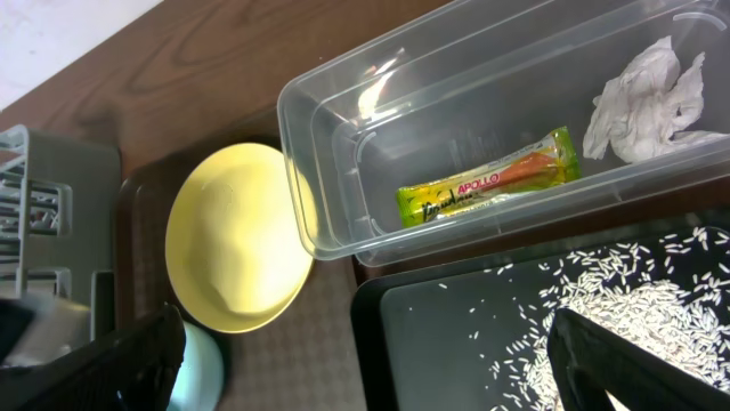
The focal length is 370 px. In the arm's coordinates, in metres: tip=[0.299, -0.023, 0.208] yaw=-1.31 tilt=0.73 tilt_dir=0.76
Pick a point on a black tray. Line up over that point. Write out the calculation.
Black tray: at (427, 372)
Spot straight below the gripper: (469, 298)
Gap right in the picture ≈ -0.035 m
Gap up in the picture ≈ -0.058 m
Picture right, in the arm's axes = (cos(yaw), sin(yaw)) = (cos(-1.31), sin(-1.31)) = (0.258, -0.966)
Picture up, in the arm's axes = (-sin(yaw), cos(yaw)) = (0.966, 0.258)
Move = gap right × picture right + gap up × picture up = -0.035 × (0.258, -0.966) + (-0.058) × (0.966, 0.258) = (-0.065, 0.019) m
Goal = tip + move = (0.299, -0.023) + (-0.065, 0.019) = (0.234, -0.004) m
Length of the move = √((-0.065)² + 0.019²) = 0.068 m
Lined up already (within 0.02 m)? 0.068 ≥ 0.02, so no
